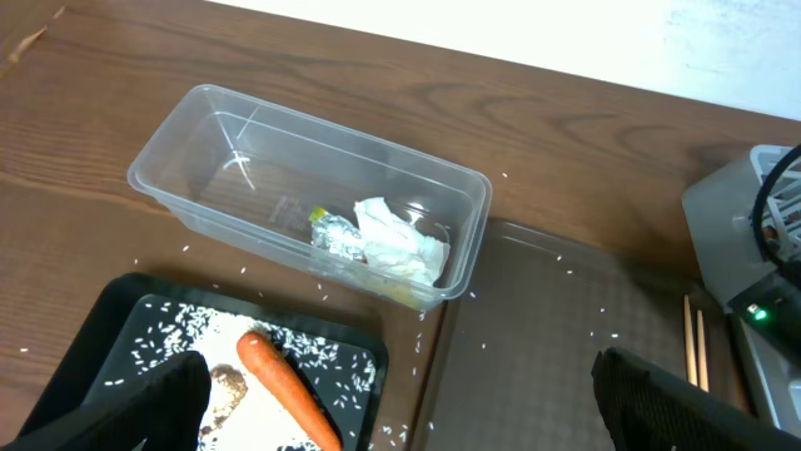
Prompt: Give me the range from the camera to the black tray seen at column 95, row 362. In cm, please. Digits only.
Response: 36.9

Prompt: How far should you strafe to line up with the black tray seen at column 95, row 362? In cm, please.
Response: left by 28.2

